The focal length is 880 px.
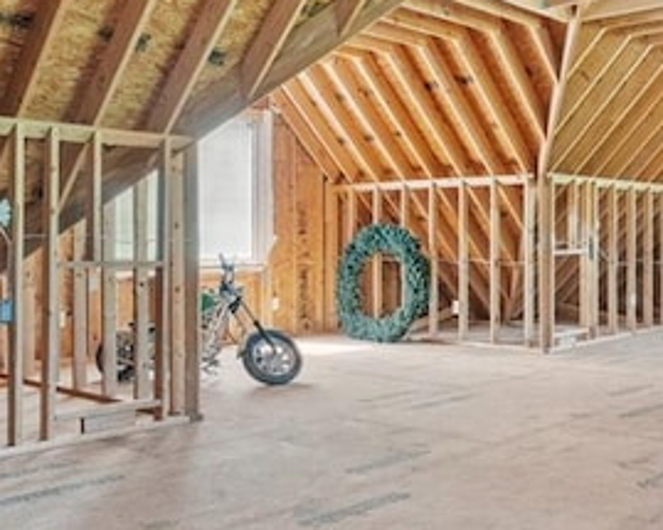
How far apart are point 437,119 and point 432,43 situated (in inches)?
37.4

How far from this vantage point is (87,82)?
4.78 m

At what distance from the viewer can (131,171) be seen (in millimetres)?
5511

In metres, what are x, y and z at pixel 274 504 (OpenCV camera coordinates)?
(-0.24, 1.00, 3.72)

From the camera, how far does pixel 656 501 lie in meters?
3.73

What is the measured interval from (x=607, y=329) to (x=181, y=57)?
260 inches

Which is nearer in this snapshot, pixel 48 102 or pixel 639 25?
pixel 48 102

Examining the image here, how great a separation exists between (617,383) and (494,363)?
1.34m

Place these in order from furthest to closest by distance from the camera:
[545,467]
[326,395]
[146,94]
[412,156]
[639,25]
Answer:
[412,156] → [639,25] → [326,395] → [146,94] → [545,467]

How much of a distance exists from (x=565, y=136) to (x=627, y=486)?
16.6 ft

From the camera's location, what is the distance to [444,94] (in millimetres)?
8269

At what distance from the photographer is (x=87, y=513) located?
3609 mm

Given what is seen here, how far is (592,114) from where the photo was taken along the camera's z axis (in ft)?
27.6

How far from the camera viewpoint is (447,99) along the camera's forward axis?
27.3ft

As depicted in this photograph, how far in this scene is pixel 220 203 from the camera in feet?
30.7

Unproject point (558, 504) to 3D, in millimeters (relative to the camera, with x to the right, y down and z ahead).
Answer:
(948, 995, 3691)

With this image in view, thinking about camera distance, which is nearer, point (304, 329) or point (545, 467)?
point (545, 467)

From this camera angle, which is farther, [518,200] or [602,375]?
[518,200]

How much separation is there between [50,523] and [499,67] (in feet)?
19.0

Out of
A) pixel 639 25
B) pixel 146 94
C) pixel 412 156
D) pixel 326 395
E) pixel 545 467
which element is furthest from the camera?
pixel 412 156

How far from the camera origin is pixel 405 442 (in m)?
4.83

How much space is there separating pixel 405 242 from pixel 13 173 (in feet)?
17.4

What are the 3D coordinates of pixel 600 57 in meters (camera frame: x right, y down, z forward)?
(2.46, -1.90, 7.96)
